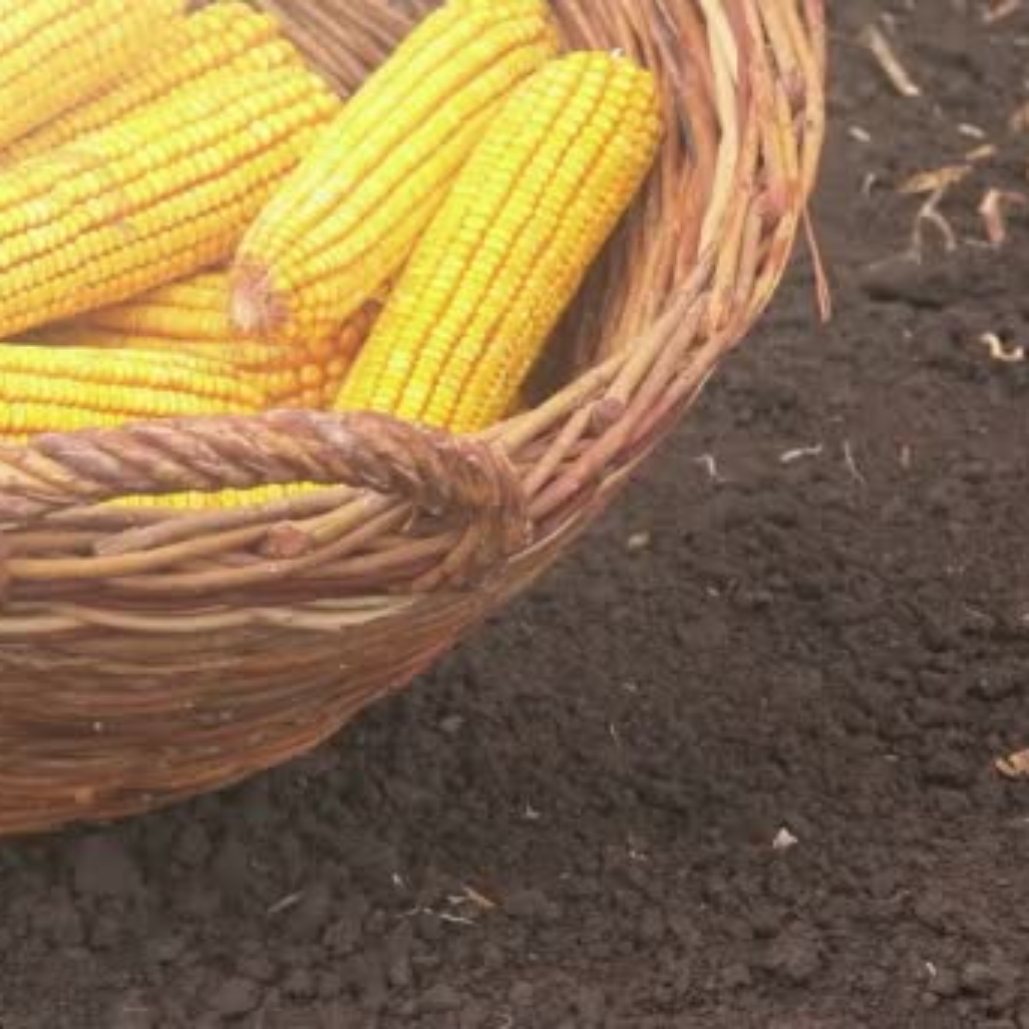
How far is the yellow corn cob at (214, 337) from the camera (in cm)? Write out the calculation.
Endpoints: (32, 332), (334, 392)
Actual size ≈ 34.7 cm
Size in the image = √((334 - 32)² + (392 - 332)²) = 308 px
Focal length ≈ 2660 px
Distance = focal length × actual size / size in the image = 2660 × 34.7 / 308 = 299.7 cm
